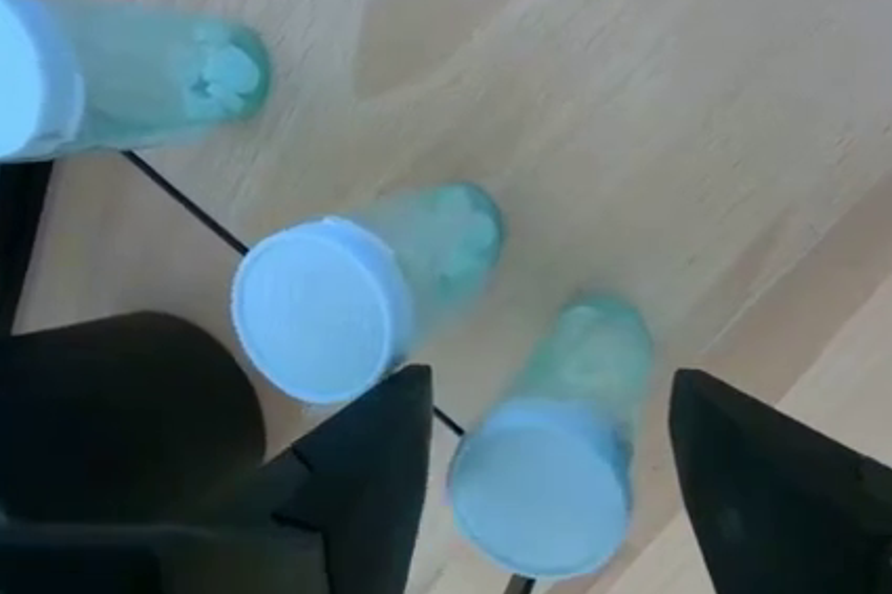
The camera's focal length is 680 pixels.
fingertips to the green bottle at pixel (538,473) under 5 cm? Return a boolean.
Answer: True
